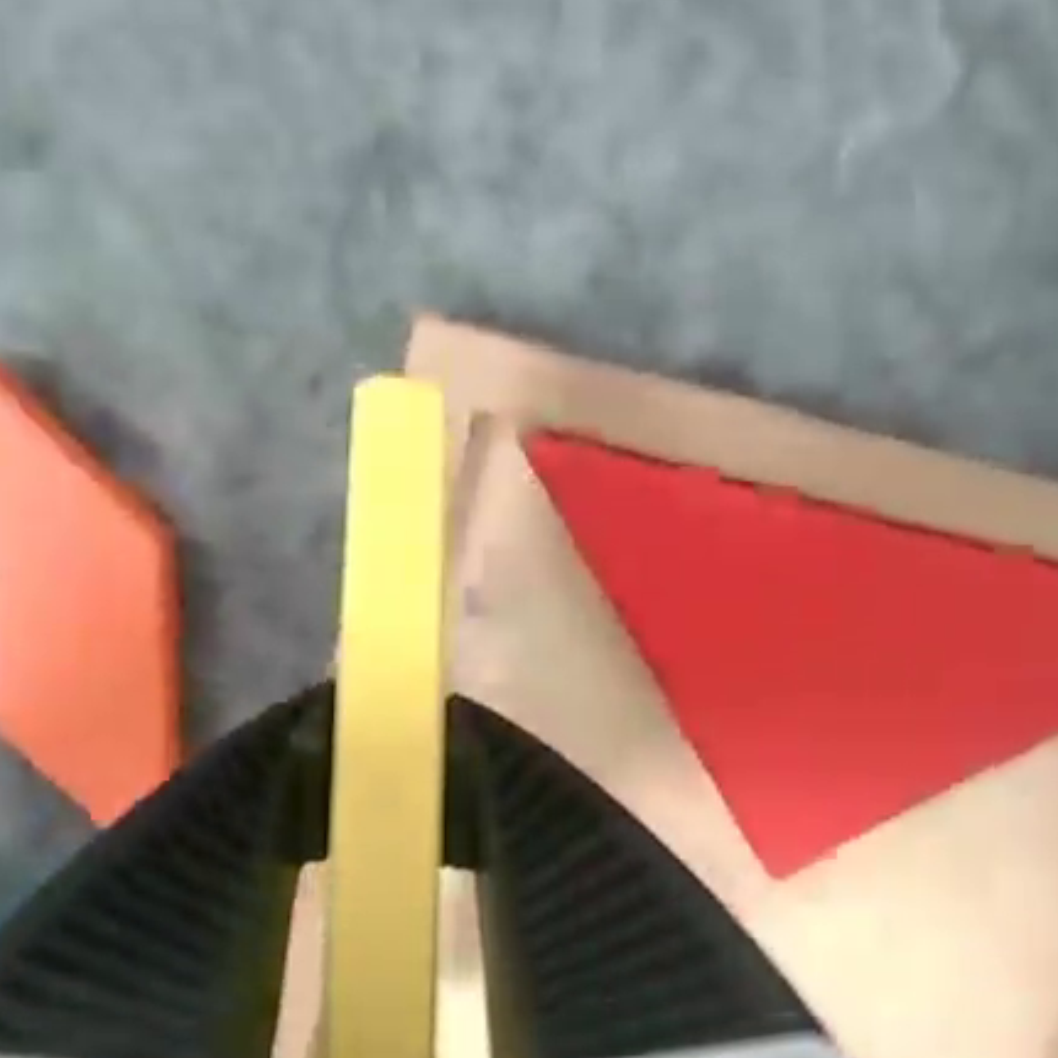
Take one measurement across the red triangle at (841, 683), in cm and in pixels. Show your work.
Actual size ~ 4.8 cm
Edges: (791, 873), (885, 520)
Size in pixels = sqrt((885 - 791)**2 + (873 - 520)**2) = 365 px
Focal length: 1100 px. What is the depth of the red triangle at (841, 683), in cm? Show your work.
Depth = focal length * actual size / size in pixels = 1100 * 4.8 / 365 = 14.5 cm
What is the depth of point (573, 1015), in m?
0.08
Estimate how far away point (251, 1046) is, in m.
0.09
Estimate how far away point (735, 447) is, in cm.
14.0
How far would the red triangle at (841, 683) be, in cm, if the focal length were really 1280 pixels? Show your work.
Depth = focal length * actual size / size in pixels = 1280 * 4.8 / 365 = 16.8 cm
